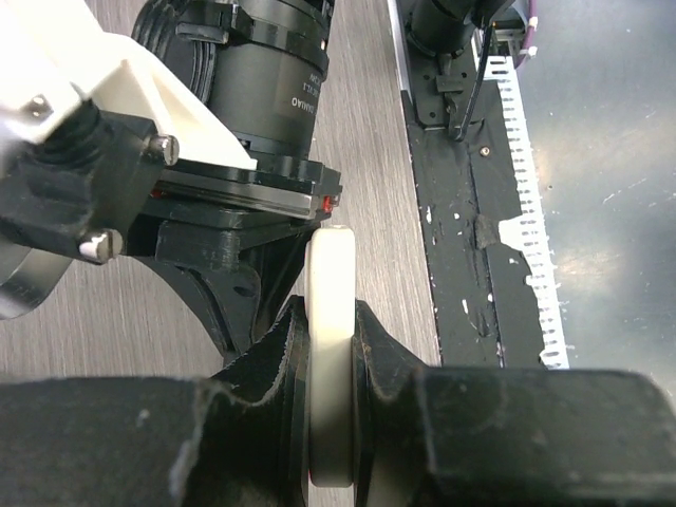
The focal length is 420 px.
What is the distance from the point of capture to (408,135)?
1.365ft

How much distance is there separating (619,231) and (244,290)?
426mm

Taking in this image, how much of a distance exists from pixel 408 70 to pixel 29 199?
0.421 metres

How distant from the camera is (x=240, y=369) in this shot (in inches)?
3.36

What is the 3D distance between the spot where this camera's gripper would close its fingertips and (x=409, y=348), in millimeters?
259

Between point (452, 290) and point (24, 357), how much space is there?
385mm

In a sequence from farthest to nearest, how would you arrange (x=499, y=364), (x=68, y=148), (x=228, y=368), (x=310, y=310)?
1. (x=499, y=364)
2. (x=310, y=310)
3. (x=228, y=368)
4. (x=68, y=148)

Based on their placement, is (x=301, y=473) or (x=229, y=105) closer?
(x=301, y=473)

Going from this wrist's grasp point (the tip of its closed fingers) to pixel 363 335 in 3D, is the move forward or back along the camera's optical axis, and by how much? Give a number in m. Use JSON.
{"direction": "back", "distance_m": 0.042}

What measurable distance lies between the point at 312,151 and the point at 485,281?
21.1 centimetres

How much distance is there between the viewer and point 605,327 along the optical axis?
413 millimetres

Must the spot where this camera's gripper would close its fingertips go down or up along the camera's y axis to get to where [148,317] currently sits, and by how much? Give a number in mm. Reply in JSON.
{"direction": "down", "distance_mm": 36}

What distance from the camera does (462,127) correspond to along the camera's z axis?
0.406 metres

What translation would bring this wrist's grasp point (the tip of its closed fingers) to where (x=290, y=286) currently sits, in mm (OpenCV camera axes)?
(-21, -3, 60)

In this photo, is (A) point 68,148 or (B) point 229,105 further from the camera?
(B) point 229,105

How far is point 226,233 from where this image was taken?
0.110 meters

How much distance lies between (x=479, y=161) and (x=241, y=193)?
1.179 feet

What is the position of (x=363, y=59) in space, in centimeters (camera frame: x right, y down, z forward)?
(2.5, -19.9, 42.0)

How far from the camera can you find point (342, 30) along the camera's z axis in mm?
421

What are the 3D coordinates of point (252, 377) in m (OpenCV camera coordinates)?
(-0.017, 0.024, 0.080)

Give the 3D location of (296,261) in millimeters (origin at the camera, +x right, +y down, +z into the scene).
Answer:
(-20, 3, 199)

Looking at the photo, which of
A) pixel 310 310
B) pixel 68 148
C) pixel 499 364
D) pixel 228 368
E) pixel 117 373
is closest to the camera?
pixel 68 148

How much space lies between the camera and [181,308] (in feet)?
1.211

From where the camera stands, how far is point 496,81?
0.432 m

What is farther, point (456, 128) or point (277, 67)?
point (456, 128)

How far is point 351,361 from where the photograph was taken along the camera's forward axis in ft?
0.347
